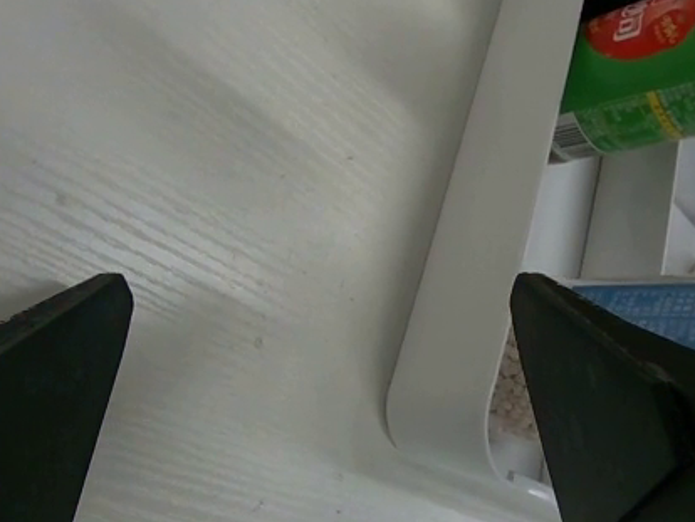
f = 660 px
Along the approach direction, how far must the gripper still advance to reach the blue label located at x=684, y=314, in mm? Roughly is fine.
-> 8 millimeters
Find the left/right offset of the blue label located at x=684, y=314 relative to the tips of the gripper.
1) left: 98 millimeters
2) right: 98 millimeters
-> 2)
